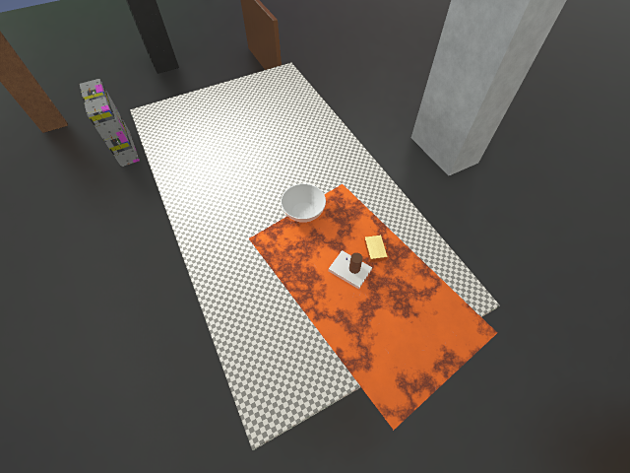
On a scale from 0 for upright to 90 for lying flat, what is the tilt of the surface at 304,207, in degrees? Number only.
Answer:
88
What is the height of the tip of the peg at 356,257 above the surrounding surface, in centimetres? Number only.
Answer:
5.8
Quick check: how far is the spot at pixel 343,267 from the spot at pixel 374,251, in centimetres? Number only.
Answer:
9.9
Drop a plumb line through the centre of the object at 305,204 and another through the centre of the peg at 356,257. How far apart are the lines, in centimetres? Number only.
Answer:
24.3
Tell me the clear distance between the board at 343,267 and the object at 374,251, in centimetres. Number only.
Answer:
1.7
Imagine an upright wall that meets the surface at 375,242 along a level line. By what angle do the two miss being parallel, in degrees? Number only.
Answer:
90
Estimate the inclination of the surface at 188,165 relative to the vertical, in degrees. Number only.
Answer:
90
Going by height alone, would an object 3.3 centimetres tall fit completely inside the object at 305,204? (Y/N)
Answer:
Y
